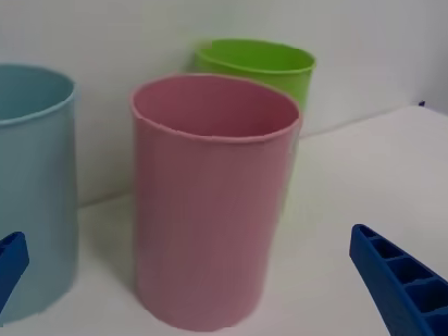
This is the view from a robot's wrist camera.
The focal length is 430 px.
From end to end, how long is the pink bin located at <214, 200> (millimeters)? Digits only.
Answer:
270
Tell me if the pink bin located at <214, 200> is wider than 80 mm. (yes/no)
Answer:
yes
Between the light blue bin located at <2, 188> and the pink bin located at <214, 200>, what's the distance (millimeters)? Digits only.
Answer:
183
